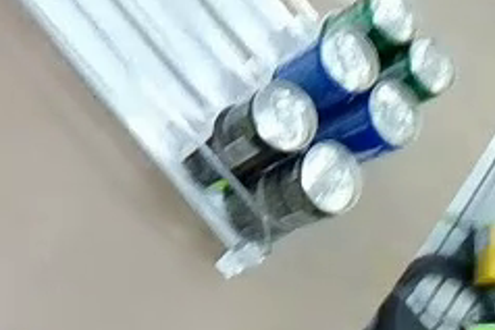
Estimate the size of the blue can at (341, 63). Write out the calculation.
Physical size ≈ 6.1 cm
Endpoints: (308, 92), (368, 41)
Apparent size = √((368 − 308)² + (92 − 41)²) = 79 px
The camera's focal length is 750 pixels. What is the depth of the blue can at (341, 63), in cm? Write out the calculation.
Depth = focal length × physical size ÷ apparent size = 750 × 6.1 ÷ 79 = 57.9 cm
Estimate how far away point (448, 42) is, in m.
0.831
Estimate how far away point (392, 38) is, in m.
0.578
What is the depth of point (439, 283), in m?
0.907
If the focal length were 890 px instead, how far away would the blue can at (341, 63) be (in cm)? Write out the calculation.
Depth = focal length × physical size ÷ apparent size = 890 × 6.1 ÷ 79 = 68.7 cm
